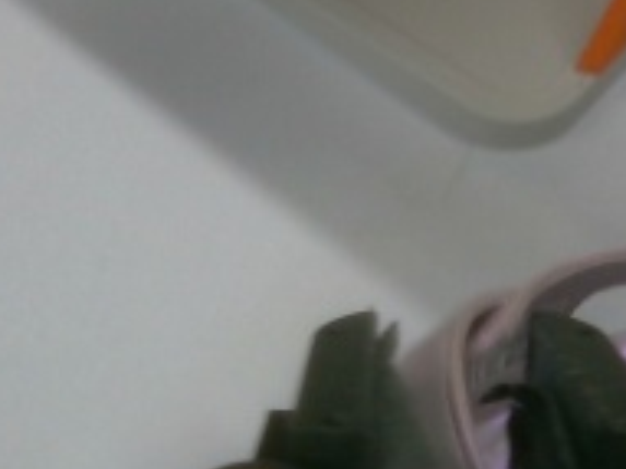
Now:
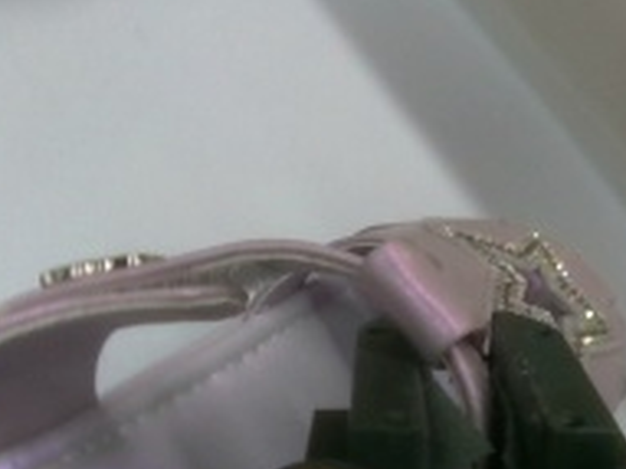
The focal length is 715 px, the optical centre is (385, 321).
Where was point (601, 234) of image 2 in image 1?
[312, 94]
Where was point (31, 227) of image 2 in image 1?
out of view
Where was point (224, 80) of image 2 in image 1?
out of view
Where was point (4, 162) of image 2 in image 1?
out of view
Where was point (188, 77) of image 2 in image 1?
out of view
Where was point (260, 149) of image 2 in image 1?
out of view
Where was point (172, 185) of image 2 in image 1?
out of view
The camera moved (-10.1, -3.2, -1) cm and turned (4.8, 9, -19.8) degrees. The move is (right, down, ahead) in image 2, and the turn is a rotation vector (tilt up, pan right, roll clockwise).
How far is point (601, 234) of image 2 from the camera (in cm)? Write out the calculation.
In image 1: (312, 94)
Lens distortion: small
Without the rotation = (312, 94) rotated by (-4.8, -9, 19.8) degrees = (273, 123)
Disparity in x = 273 − 601 = -328 px
Pixels from centre = 273 − 385 = -112 px
Depth = (focal length × move right − pixels from centre × move ahead) / disparity = (715 × (-10.1) − (-112) × (-1)) / (-328) = (-7221.5 − 112) / (-328) = -7333.5 / (-328) = 22.4 cm
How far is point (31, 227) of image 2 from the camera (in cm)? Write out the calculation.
In image 1: out of view, so can't triangulate
Depth by eye ≈ 17.3 cm
